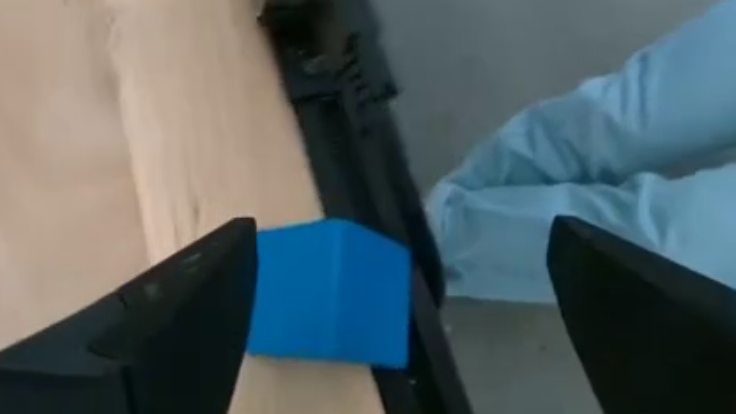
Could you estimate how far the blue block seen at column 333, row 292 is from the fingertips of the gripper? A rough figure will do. Around 2 cm, I'd say.
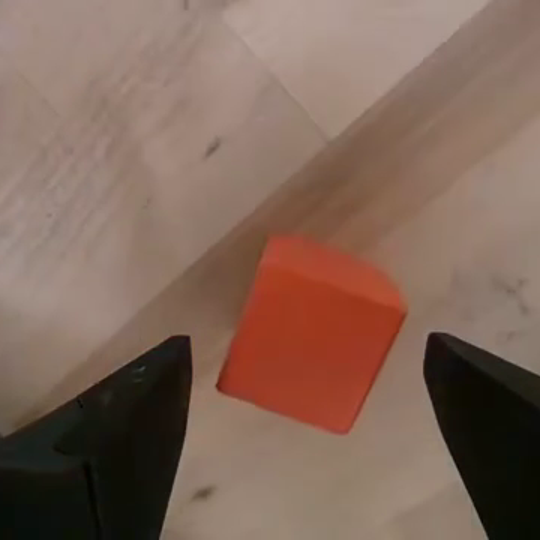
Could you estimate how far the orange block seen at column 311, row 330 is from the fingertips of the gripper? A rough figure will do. Around 2 cm, I'd say.
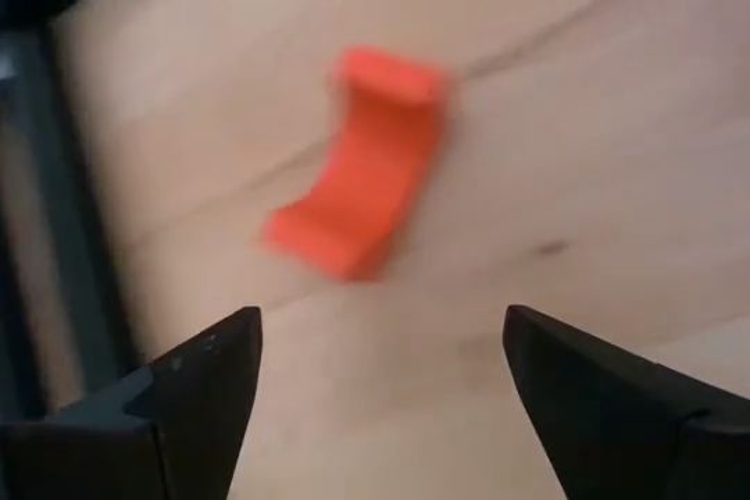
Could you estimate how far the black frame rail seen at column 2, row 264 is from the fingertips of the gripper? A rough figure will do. Around 13 cm, I'd say.
